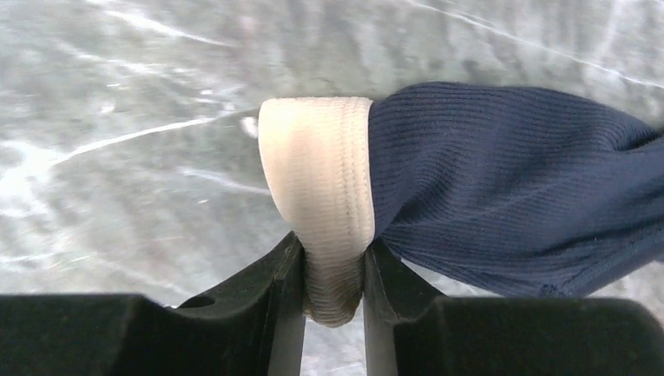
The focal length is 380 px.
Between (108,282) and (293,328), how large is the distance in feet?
0.36

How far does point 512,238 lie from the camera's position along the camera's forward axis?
0.14 metres

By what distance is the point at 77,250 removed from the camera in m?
0.16

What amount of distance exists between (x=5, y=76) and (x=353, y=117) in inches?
4.24

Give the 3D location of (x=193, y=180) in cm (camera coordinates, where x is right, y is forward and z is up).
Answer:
(-5.2, 14.3, 0.3)

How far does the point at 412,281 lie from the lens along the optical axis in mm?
88

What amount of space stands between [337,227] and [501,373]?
8.9 cm

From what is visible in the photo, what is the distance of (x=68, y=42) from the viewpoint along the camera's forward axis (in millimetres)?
115

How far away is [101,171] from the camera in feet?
0.46

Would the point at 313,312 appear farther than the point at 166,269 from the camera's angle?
No

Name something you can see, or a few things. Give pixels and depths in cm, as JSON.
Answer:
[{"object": "cream waistband", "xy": [318, 179], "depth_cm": 11.7}]

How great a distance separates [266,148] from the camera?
0.403 feet

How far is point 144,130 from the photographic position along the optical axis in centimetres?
13.1

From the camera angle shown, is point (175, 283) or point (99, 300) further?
point (175, 283)

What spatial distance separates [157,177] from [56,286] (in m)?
0.08

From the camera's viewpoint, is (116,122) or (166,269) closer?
(116,122)

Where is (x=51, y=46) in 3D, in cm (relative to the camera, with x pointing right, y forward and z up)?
(-8.4, 11.5, 4.2)

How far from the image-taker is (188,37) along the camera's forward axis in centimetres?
11.5
